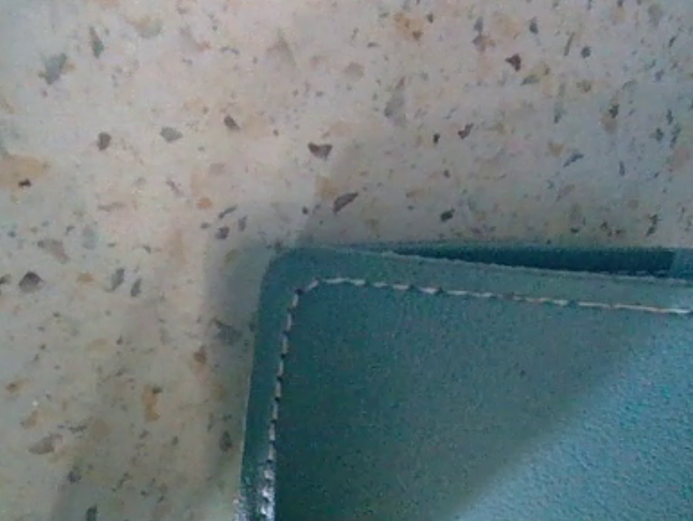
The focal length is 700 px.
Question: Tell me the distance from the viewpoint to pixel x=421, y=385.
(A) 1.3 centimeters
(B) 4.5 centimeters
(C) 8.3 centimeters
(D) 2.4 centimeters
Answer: (C) 8.3 centimeters

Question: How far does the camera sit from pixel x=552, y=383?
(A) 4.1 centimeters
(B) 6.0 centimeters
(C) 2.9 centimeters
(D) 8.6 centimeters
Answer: (D) 8.6 centimeters

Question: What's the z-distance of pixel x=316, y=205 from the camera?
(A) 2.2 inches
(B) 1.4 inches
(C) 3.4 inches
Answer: (C) 3.4 inches

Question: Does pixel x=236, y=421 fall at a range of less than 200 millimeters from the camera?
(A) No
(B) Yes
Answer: (B) Yes

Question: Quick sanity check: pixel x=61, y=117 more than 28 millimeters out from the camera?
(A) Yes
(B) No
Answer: (A) Yes

